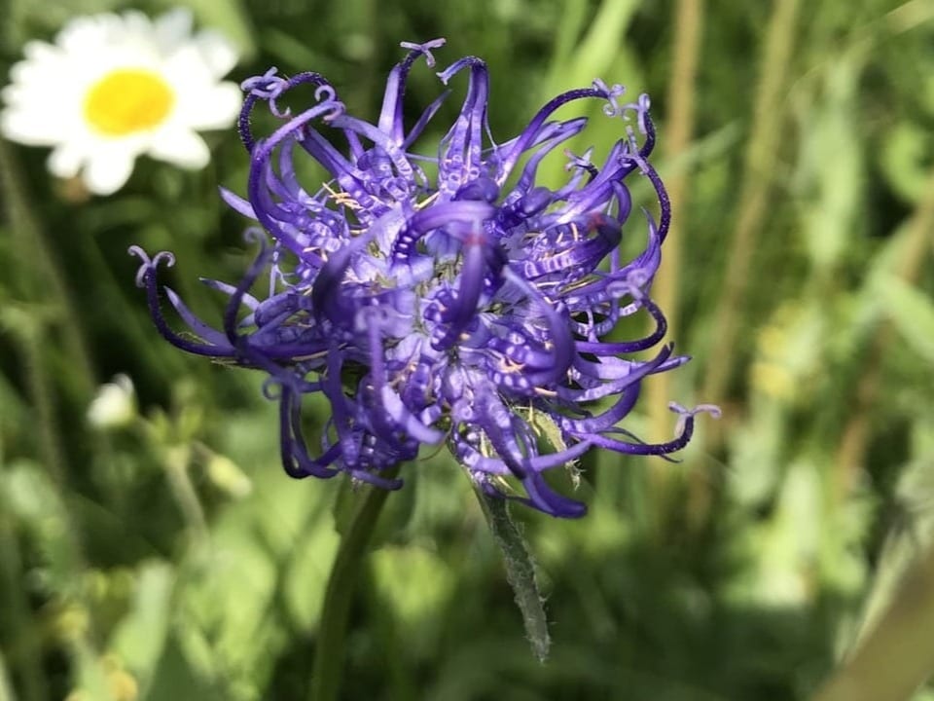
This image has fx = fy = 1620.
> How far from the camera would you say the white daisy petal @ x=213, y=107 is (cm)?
23.9
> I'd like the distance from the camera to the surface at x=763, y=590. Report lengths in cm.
25.1
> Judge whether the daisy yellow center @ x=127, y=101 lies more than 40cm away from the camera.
no
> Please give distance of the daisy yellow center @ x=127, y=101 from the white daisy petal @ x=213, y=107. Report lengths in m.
0.016
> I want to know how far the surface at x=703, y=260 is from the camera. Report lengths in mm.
282
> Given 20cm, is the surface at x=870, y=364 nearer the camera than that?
no
